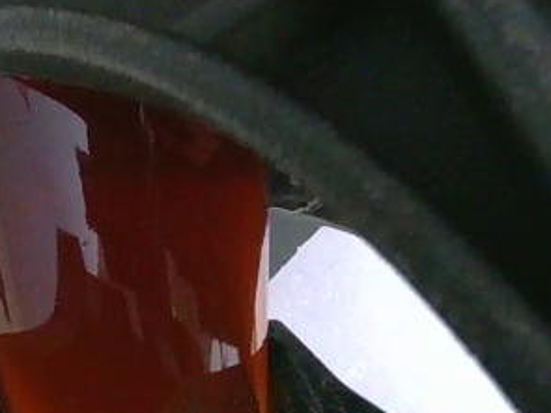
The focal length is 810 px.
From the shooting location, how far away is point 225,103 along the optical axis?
67 mm

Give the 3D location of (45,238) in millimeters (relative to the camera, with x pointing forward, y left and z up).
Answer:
(94, 28, -4)

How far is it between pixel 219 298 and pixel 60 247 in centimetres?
2.1

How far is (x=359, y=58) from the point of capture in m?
0.066

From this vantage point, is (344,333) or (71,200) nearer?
(71,200)

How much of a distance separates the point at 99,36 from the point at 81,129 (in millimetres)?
20

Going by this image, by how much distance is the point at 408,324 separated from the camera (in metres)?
0.518

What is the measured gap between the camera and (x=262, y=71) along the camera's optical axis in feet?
0.226

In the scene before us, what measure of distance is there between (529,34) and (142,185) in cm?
5.1

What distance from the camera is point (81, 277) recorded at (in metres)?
0.095

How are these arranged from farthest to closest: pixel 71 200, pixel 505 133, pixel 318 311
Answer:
pixel 318 311 → pixel 71 200 → pixel 505 133

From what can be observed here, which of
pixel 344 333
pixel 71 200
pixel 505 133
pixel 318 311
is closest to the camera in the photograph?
pixel 505 133

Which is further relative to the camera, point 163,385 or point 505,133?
point 163,385

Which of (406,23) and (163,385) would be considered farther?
(163,385)

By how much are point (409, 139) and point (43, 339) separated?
55 millimetres

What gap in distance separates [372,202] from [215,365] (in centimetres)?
4.9

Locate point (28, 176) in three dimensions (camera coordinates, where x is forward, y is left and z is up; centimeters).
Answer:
(9.2, 2.9, 0.4)

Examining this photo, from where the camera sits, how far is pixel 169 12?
7.2 cm

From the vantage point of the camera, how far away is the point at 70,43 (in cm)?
7.5

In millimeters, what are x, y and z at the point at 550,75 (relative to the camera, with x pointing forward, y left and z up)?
(57, -18, 9)

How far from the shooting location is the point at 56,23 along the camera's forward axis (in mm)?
76

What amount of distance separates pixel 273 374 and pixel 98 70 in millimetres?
56

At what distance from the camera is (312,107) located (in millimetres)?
66
